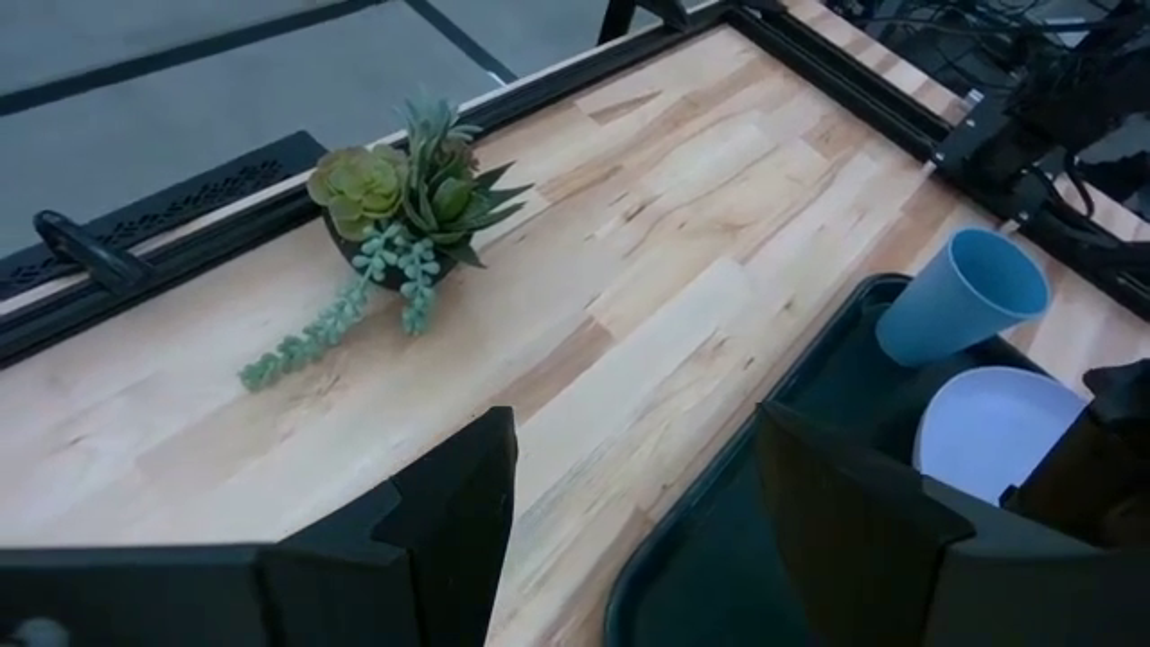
If a printed copy of the photo were rotated by 180 degrees once, where would the cup be, right or left?
[A] right
[B] left
=> B
Turning the image 90 degrees clockwise, in which half would the cup land, top or bottom?
[A] top
[B] bottom
=> B
